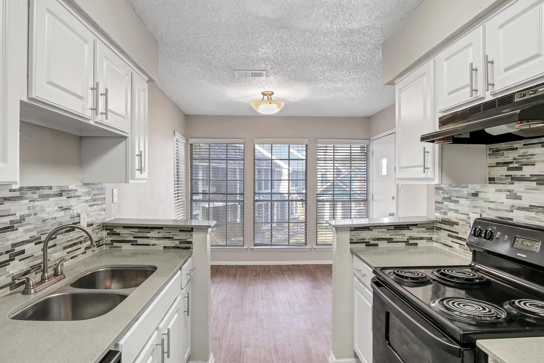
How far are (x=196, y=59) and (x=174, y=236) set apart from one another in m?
1.55

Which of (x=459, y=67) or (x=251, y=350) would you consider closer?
(x=459, y=67)

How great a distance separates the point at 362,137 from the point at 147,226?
388 centimetres

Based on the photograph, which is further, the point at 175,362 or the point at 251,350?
the point at 251,350

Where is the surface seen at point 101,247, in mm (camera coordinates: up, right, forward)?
(-469, -1215, 2174)

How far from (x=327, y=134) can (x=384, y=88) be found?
1.61 meters

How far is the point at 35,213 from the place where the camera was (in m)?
1.54

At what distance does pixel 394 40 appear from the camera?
2174mm

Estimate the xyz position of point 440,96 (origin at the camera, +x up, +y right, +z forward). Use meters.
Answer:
(0.47, 0.93, 1.68)

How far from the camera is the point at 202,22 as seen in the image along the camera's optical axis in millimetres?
2074

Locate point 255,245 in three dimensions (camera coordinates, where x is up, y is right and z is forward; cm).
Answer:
(-104, -27, 498)

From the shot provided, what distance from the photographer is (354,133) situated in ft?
16.6

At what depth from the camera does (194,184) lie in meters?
4.97

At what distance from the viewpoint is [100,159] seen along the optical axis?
1.91 meters

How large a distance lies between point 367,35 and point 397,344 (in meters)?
2.01

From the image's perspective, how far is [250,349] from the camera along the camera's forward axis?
2510mm

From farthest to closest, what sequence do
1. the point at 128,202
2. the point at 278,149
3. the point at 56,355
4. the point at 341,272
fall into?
the point at 278,149 > the point at 128,202 > the point at 341,272 > the point at 56,355

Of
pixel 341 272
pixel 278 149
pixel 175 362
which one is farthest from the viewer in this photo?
pixel 278 149

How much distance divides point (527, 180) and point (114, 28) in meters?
2.32

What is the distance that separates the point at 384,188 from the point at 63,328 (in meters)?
4.27

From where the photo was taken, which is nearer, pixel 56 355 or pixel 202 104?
pixel 56 355

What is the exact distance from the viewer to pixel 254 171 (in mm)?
4977

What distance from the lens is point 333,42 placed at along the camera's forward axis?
92.1 inches
